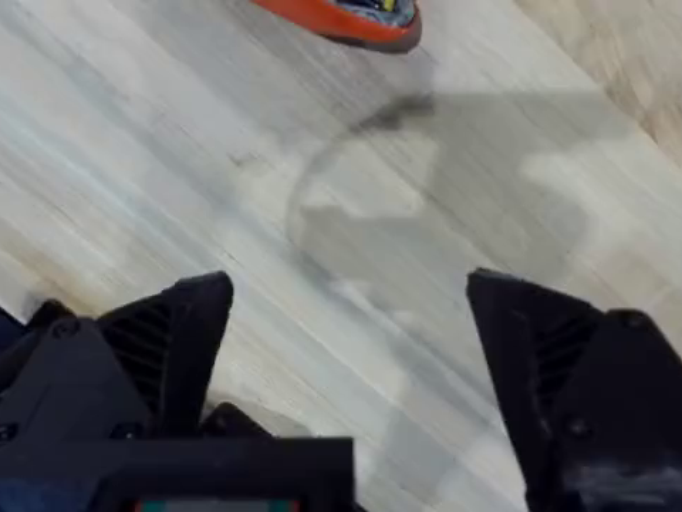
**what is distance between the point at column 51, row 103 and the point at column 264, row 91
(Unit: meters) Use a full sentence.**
As the crow flies, the point at column 51, row 103 to the point at column 264, row 91 is 0.165 m.

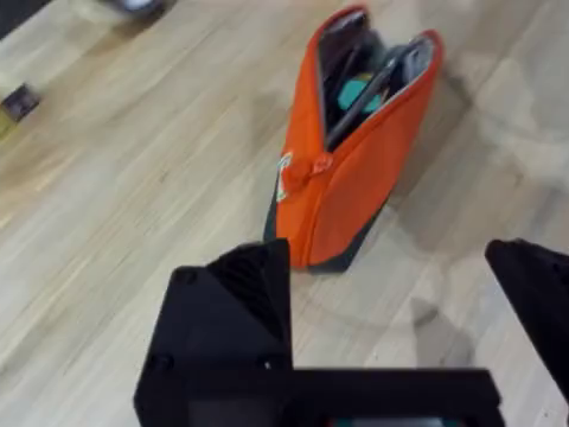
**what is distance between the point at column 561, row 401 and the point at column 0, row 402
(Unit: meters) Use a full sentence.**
As the crow flies, the point at column 561, row 401 to the point at column 0, row 402 is 0.415 m.

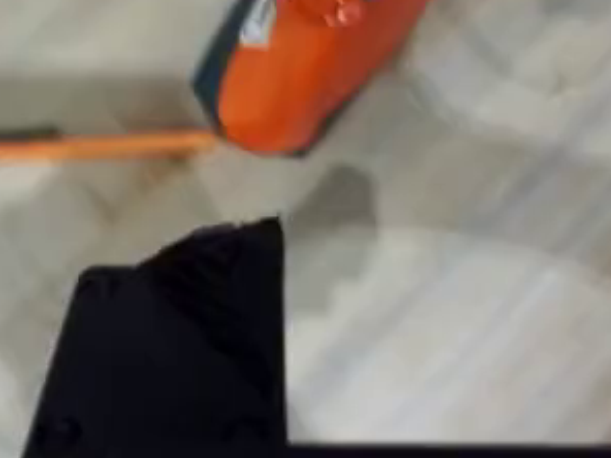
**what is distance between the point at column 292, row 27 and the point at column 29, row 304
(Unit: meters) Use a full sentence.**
As the crow flies, the point at column 292, row 27 to the point at column 29, row 304 is 0.193 m.

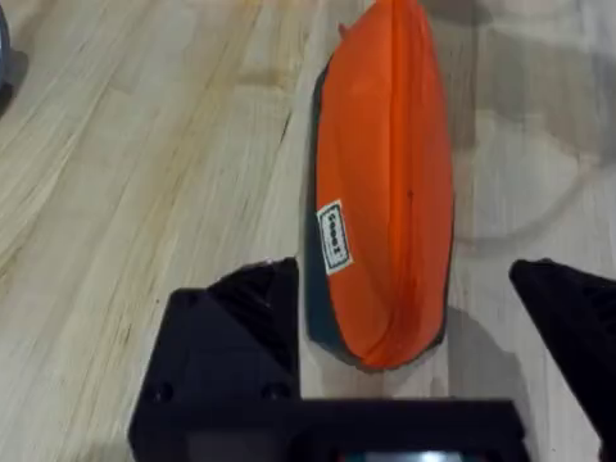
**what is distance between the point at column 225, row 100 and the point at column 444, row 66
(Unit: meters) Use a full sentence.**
As the crow flies, the point at column 225, row 100 to the point at column 444, row 66 is 0.175 m.

